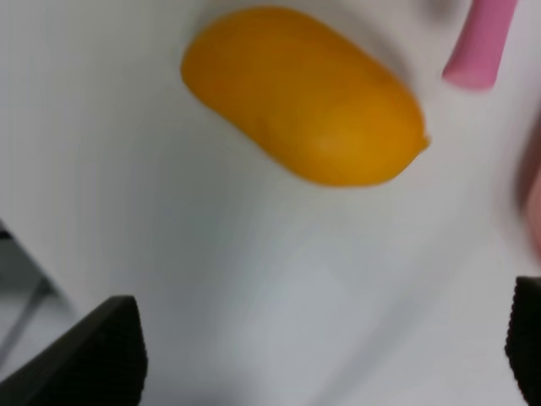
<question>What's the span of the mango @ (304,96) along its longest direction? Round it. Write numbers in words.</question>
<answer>Five inches</answer>
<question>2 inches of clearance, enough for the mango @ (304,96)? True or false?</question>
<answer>False</answer>
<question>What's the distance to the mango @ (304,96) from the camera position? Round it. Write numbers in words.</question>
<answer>Ten inches</answer>
